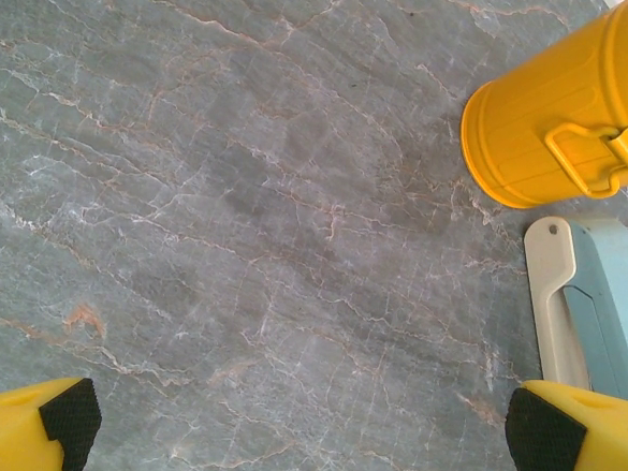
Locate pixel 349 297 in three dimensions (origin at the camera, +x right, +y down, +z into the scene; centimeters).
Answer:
(2.0, 3.6, 24.7)

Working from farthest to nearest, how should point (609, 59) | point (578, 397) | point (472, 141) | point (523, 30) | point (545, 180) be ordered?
point (523, 30) > point (472, 141) > point (545, 180) > point (609, 59) > point (578, 397)

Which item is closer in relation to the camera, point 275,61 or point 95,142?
point 95,142

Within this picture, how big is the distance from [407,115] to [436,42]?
0.196 ft

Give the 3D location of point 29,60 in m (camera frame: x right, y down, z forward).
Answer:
(-0.142, -0.088, 0.206)

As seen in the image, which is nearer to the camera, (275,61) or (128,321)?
(128,321)

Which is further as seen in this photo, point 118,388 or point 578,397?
point 118,388

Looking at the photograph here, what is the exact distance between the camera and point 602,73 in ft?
0.638

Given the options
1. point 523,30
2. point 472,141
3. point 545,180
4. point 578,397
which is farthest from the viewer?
point 523,30

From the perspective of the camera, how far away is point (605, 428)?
6.7cm

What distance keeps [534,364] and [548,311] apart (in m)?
0.037

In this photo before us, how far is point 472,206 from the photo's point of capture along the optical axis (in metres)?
0.283

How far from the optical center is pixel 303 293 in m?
0.238

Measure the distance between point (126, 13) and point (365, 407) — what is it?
25.6 centimetres

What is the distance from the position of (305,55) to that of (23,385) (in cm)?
23.1

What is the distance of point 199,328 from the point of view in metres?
0.217

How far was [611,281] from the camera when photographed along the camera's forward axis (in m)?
0.244

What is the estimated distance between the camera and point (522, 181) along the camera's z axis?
25.9 centimetres

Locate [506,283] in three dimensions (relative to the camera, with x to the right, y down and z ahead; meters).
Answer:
(0.128, 0.032, 0.285)

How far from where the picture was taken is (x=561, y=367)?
27.3cm

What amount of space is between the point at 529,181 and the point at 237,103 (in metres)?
0.177

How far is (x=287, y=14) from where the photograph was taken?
255 millimetres

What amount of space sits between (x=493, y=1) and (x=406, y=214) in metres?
0.177
